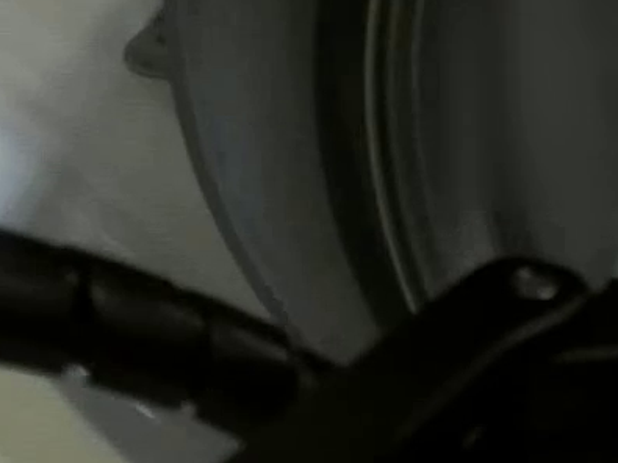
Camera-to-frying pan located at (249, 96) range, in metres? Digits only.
0.214
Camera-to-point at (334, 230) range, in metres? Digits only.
0.224
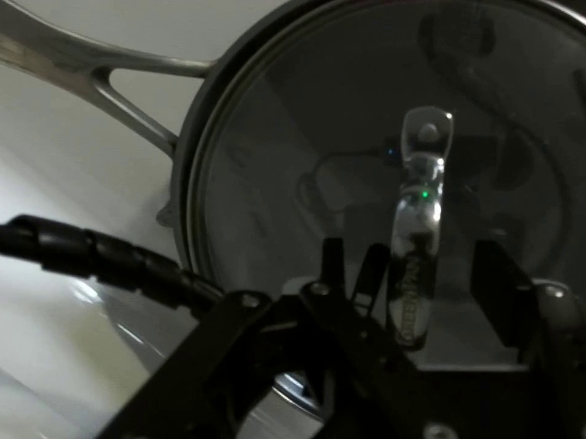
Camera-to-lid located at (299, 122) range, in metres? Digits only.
0.191
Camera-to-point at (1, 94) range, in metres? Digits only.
0.294
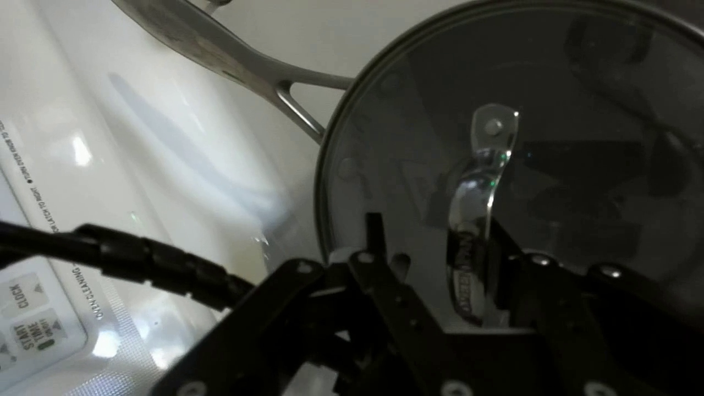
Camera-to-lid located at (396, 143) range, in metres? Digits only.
0.209
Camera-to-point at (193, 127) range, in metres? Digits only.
0.352
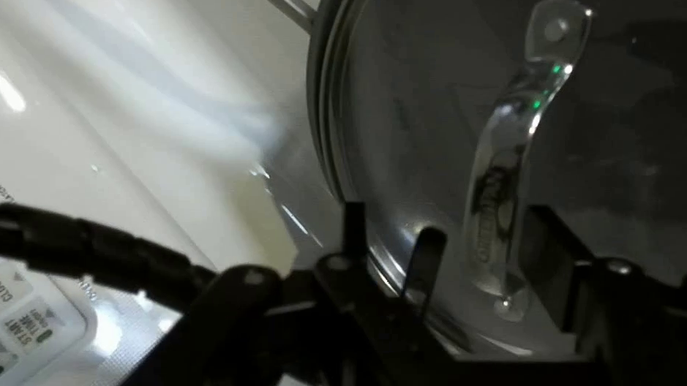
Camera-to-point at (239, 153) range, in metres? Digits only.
0.360
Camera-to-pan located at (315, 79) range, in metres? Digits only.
0.229
